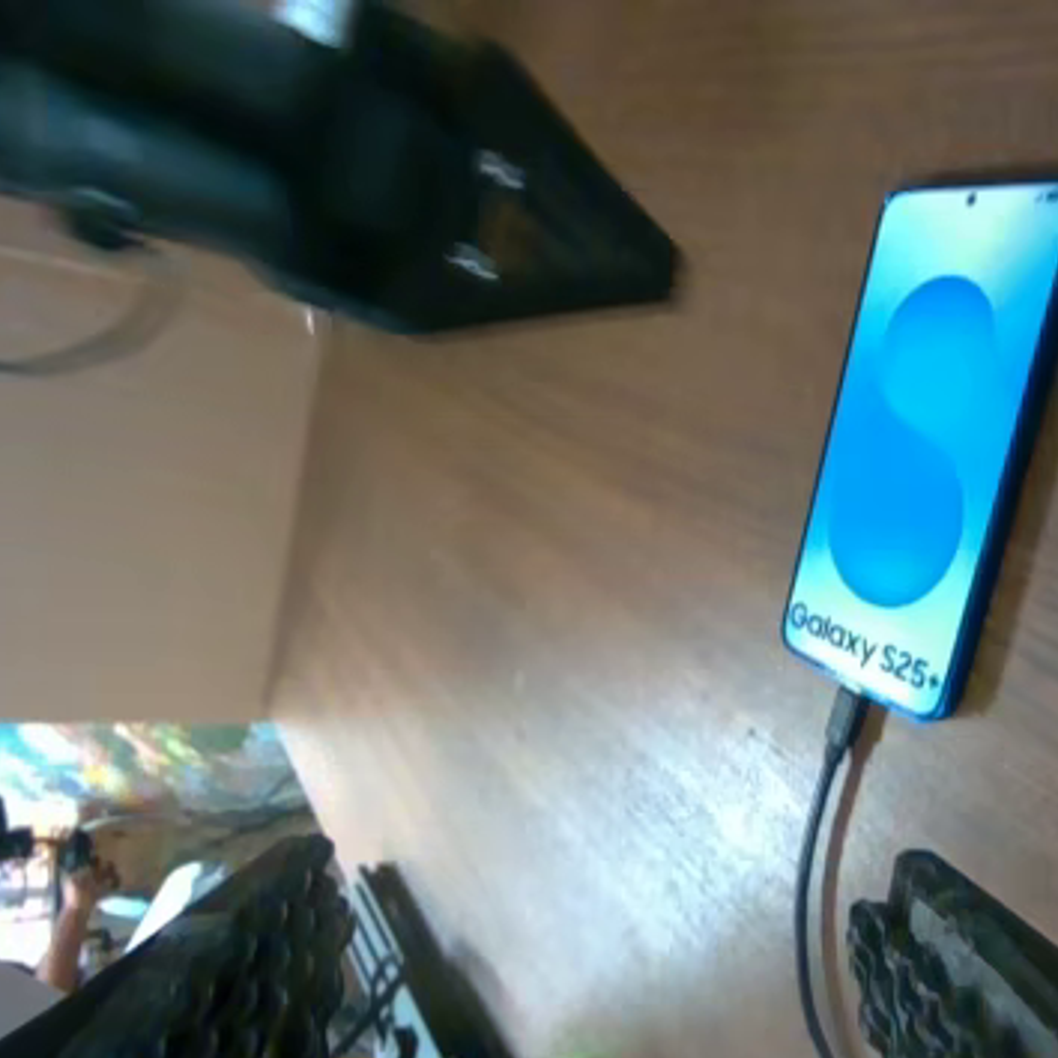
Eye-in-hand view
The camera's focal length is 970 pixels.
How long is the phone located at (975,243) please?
Maybe 15.9 cm.
